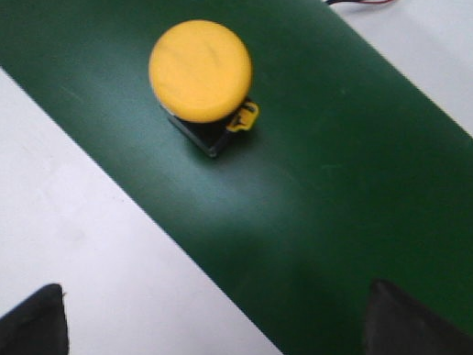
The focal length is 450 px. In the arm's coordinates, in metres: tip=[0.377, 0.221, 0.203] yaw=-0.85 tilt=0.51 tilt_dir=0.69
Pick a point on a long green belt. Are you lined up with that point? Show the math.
Long green belt: at (354, 185)
Spot straight below the gripper: (222, 290)
Offset right in the picture ≈ 0.069 m
Offset up in the picture ≈ 0.051 m
Picture right, in the arm's axes = (cos(yaw), sin(yaw)) = (cos(-0.85), sin(-0.85)) = (0.660, -0.751)
Picture up, in the arm's axes = (-sin(yaw), cos(yaw)) = (0.751, 0.660)
Move = offset right × picture right + offset up × picture up = 0.069 × (0.660, -0.751) + 0.051 × (0.751, 0.660) = (0.084, -0.018) m
Target = tip + move = (0.377, 0.221) + (0.084, -0.018) = (0.461, 0.203) m
Length of the move = √(0.084² + (-0.018)²) = 0.086 m
Lined up (within 0.02 m)? 0.086 ≥ 0.02, so no
